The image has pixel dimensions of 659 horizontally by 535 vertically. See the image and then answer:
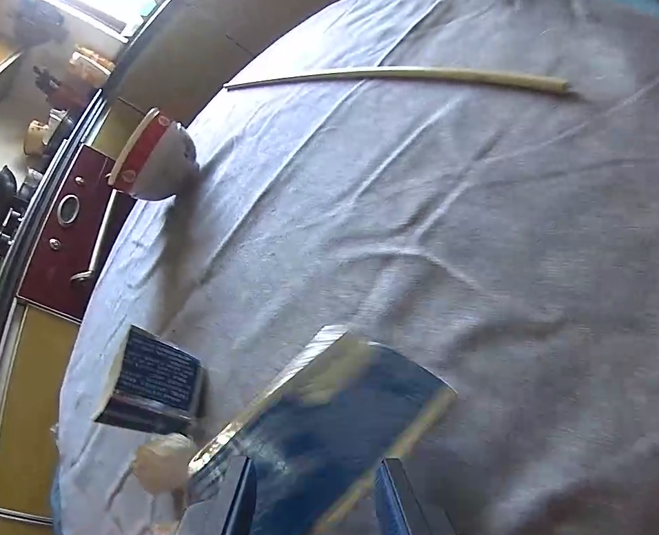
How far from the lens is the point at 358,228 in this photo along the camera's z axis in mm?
273

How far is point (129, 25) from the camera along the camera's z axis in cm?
162.0

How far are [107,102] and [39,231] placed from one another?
70.7cm

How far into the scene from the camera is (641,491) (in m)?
0.106

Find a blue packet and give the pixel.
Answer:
[325, 423]

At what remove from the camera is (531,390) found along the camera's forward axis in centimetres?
15.6

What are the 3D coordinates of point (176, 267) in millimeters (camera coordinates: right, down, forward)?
(-165, -4, 441)

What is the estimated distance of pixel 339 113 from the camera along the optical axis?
1.175 feet

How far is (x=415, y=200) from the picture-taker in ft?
0.822

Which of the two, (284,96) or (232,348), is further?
(284,96)

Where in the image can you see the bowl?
(156, 160)

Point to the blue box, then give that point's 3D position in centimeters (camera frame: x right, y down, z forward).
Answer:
(158, 381), at (-12.4, 7.9, 28.1)

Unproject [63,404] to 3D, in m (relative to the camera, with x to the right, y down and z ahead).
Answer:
(-0.430, 0.201, 0.557)

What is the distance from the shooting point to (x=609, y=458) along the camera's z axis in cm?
12.1

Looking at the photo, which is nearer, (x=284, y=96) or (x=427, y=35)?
(x=427, y=35)

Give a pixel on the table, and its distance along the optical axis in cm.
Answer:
[578, 286], 16.2 cm

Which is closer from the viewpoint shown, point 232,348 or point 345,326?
point 345,326

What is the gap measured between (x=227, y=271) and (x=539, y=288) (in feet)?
0.850

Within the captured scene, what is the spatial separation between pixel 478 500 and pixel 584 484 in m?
0.046

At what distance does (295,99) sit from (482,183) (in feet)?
0.918

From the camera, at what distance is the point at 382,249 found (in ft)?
0.818
